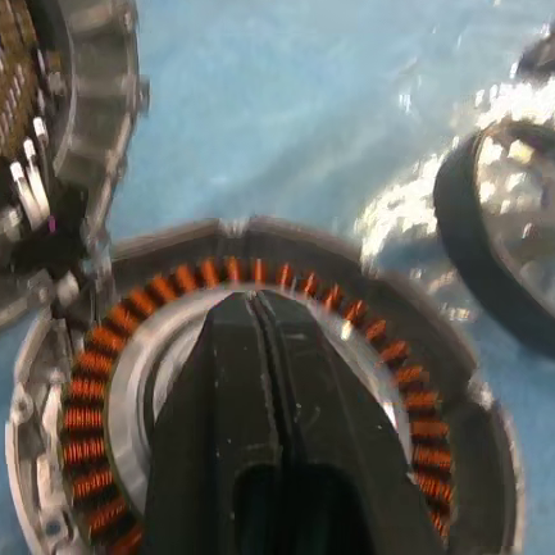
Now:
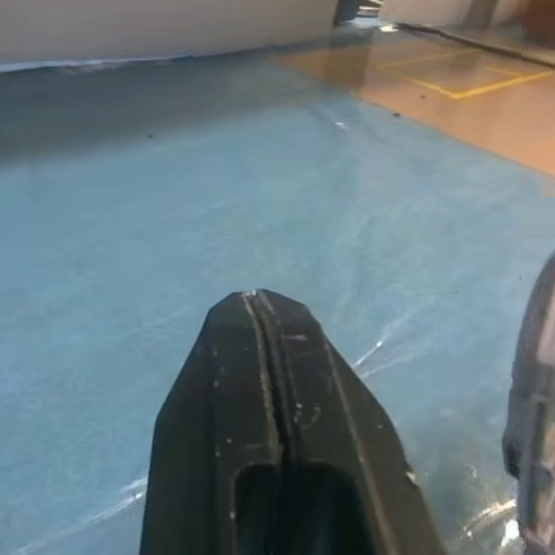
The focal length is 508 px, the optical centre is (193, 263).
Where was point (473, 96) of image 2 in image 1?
out of view
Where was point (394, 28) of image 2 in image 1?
out of view
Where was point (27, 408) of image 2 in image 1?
out of view
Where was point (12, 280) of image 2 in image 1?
out of view
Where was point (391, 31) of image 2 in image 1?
out of view
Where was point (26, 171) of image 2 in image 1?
out of view
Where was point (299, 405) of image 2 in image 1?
on the gripper
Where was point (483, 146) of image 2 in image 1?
out of view
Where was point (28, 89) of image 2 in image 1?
out of view
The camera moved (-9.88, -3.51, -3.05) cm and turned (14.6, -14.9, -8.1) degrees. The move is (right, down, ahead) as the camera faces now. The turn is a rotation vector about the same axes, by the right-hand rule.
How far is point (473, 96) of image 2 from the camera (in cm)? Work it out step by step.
Same point in image 1: out of view, so can't triangulate
Depth by eye ≈ 54.2 cm
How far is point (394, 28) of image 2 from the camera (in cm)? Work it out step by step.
Same point in image 1: out of view, so can't triangulate
Depth by eye ≈ 81.2 cm
